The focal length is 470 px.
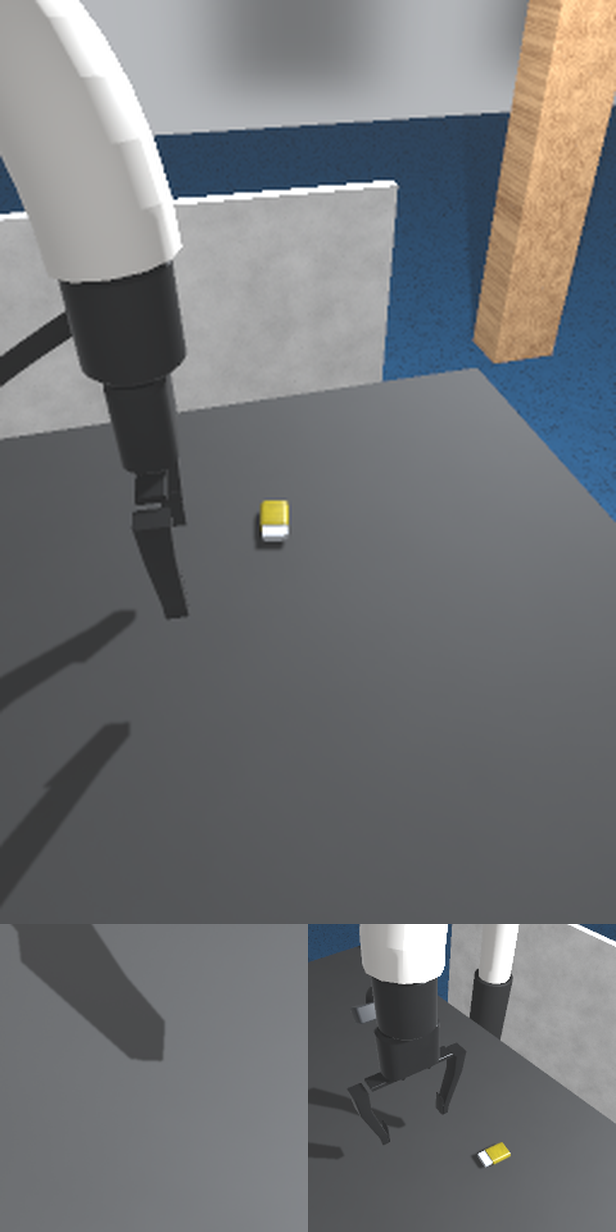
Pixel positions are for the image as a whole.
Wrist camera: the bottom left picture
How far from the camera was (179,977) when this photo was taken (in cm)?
14.8

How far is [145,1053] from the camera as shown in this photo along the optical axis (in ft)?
0.54

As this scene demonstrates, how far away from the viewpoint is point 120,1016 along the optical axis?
15.8 cm

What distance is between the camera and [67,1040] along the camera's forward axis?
0.17 metres

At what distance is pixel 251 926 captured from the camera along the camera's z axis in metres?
0.14

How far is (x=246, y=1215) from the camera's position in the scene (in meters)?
0.21
